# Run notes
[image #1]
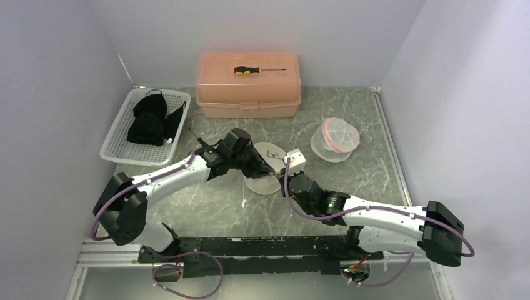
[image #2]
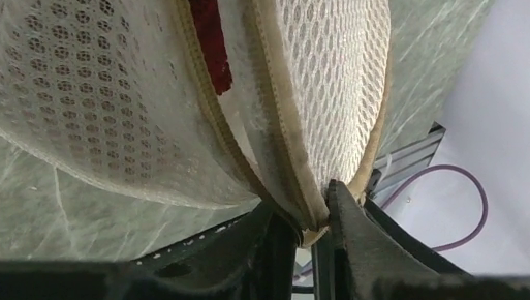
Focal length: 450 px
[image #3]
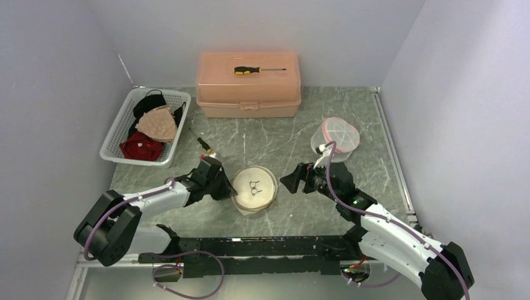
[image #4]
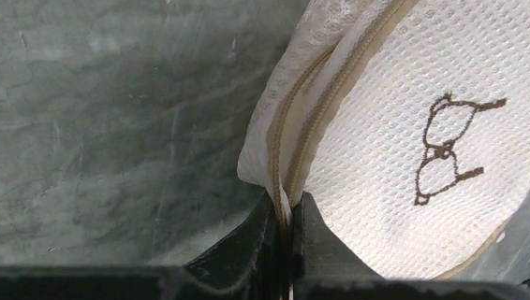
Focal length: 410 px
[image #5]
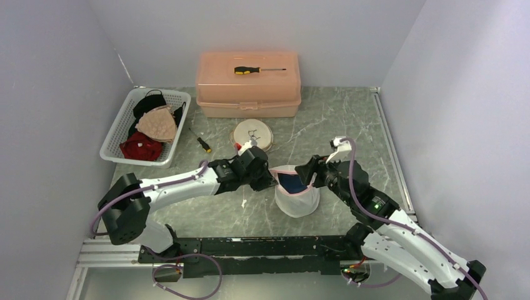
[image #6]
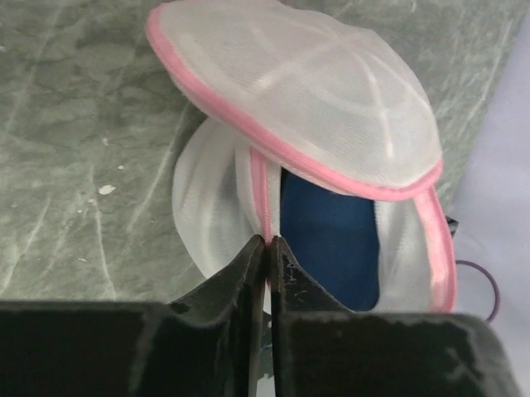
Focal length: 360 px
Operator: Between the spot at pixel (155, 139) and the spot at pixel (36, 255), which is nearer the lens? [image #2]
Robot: The spot at pixel (155, 139)
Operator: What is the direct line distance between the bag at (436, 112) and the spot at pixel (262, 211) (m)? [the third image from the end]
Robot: 0.079 m
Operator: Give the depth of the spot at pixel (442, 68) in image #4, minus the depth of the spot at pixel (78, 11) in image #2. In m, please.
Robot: 0.024 m
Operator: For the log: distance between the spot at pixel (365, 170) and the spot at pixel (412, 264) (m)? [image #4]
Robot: 0.070 m
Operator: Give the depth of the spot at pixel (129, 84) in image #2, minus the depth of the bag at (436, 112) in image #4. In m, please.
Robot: -0.028 m
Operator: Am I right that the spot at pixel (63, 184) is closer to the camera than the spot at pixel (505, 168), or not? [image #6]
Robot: Yes
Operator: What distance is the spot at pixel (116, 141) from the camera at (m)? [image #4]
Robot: 0.123 m
